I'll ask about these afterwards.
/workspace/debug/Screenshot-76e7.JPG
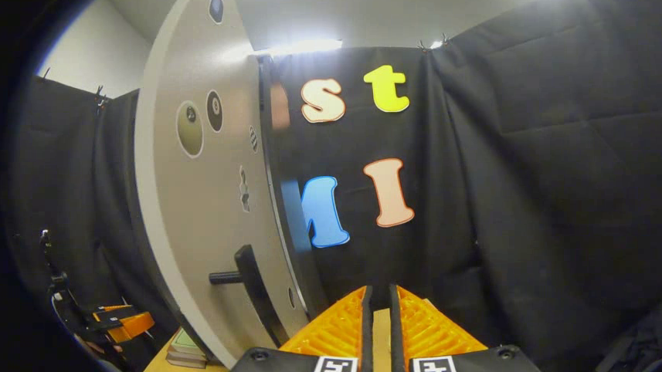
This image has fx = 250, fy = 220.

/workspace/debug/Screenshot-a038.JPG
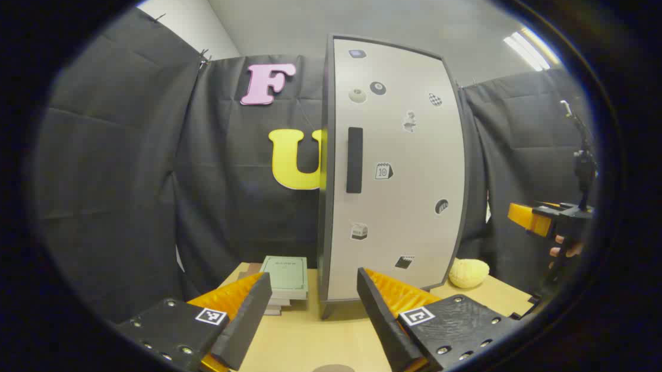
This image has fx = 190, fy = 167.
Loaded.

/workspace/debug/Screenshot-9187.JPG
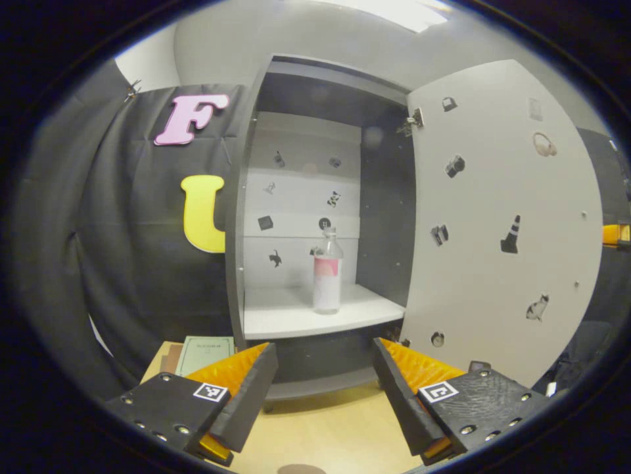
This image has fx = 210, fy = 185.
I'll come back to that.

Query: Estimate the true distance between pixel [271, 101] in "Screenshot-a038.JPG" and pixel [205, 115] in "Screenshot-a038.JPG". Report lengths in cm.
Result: That's roughly 37.2 centimetres.
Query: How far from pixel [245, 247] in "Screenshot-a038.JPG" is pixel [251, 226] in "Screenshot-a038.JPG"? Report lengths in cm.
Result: It's about 14.0 centimetres.
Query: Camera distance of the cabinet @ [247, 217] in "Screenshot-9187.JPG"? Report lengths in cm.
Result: Roughly 57.7 centimetres from the viewpoint.
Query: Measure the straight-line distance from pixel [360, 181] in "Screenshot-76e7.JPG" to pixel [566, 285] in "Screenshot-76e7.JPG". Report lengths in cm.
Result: Around 93.1 centimetres, point to point.
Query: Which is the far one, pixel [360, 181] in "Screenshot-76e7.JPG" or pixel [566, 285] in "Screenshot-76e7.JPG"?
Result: Pixel [360, 181] in "Screenshot-76e7.JPG", I'd say.
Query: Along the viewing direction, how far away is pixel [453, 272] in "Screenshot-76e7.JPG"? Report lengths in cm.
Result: Depth: 92.9 centimetres.
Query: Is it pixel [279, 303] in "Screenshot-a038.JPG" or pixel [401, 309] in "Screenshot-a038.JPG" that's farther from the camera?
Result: Pixel [279, 303] in "Screenshot-a038.JPG" is deeper.
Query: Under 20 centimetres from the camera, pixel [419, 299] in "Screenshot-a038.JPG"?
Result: yes
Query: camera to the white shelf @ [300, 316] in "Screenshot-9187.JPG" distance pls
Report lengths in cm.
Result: About 41.8 centimetres from the camera.
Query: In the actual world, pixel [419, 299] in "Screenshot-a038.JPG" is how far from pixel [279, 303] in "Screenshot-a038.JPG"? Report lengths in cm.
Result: Around 56.7 centimetres, point to point.
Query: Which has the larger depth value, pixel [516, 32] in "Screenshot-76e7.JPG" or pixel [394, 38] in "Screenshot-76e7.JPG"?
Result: pixel [394, 38] in "Screenshot-76e7.JPG"
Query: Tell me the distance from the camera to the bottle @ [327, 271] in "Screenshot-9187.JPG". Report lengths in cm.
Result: Approximately 42.5 centimetres.
